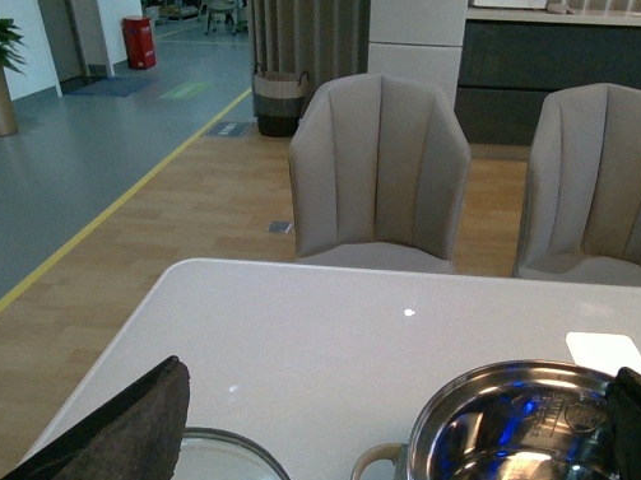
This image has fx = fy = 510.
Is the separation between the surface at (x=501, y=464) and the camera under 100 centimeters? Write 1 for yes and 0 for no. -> 1
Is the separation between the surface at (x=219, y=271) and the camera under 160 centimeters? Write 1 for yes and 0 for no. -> 1
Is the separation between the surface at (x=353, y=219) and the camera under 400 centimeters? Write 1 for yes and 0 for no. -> 1
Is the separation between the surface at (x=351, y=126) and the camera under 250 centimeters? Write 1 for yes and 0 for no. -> 1
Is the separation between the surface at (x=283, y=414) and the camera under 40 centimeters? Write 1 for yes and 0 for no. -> 0
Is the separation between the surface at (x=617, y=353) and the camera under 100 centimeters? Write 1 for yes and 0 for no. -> 1
